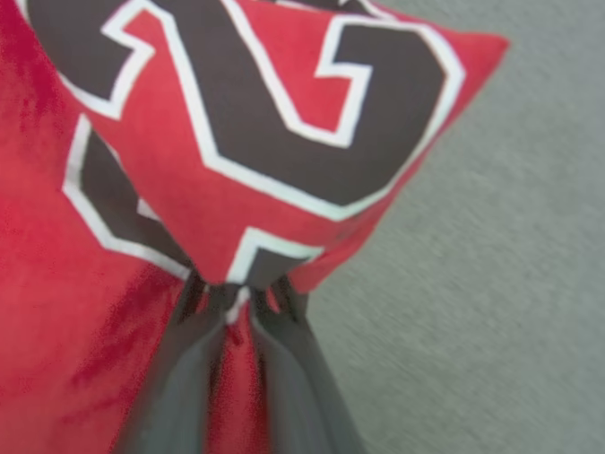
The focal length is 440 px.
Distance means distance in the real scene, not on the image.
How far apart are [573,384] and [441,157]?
12.3cm

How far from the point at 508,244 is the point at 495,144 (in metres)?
0.044

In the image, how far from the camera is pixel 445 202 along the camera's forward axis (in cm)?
19.1

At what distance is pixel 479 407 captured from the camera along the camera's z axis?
7.62 inches

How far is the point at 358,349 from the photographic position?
0.170 metres

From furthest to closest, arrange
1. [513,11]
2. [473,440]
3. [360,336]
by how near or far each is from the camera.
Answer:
[513,11], [473,440], [360,336]

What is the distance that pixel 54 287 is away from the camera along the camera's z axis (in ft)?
0.406

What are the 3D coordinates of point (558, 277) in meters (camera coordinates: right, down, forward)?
(0.115, 0.023, 0.216)

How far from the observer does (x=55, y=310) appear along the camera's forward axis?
0.126 meters

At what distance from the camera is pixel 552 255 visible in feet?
0.705

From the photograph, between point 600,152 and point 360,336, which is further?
point 600,152

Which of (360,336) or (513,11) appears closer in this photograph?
(360,336)

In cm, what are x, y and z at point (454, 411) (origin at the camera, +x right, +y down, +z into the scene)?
(6.1, 7.5, 18.9)

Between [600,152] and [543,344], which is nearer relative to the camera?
[543,344]

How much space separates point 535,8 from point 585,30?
0.119 ft

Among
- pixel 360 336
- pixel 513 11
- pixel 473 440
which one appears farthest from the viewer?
pixel 513 11

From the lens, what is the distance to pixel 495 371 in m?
0.197

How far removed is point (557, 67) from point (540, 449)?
17.7cm

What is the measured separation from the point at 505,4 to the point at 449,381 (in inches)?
6.78

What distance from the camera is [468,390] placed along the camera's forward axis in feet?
0.628

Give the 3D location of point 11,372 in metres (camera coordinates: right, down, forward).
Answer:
(-0.093, 0.047, 0.126)

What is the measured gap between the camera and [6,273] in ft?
0.397

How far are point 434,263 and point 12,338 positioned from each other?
0.515 ft
